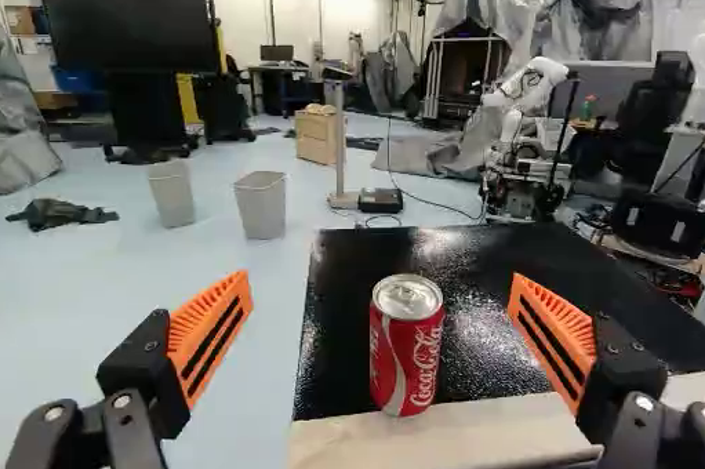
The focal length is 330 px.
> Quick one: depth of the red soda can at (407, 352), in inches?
9.7 in
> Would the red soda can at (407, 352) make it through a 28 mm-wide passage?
nope
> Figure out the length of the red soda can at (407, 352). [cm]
11.7 cm
